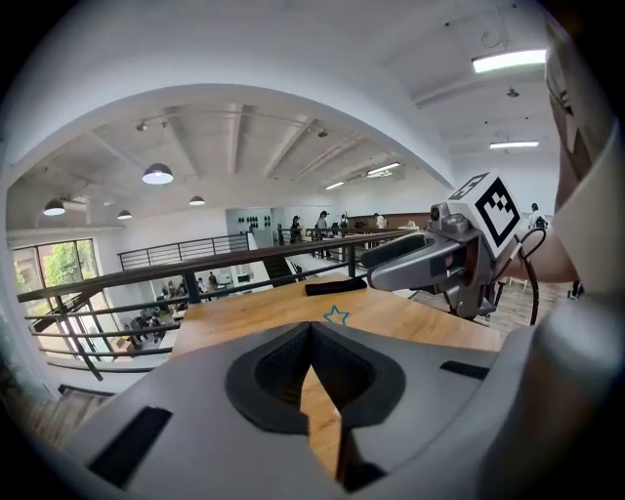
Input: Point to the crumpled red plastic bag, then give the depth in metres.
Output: I don't see a crumpled red plastic bag.
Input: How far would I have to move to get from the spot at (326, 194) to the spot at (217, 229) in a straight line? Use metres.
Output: ~5.05 m
